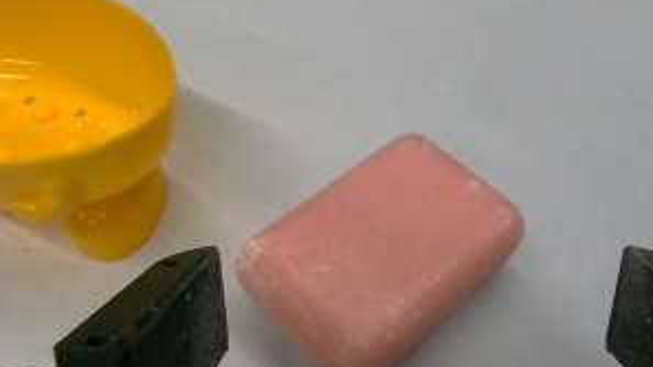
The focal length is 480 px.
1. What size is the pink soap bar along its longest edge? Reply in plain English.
Best guess, 0.07 m.
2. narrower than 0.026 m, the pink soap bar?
No.
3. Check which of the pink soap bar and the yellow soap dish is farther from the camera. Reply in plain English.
The yellow soap dish, I'd say.
